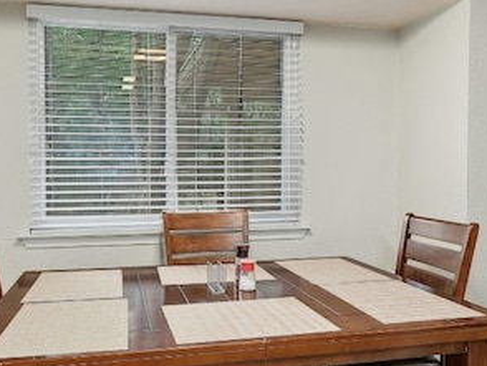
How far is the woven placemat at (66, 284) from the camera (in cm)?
174.2
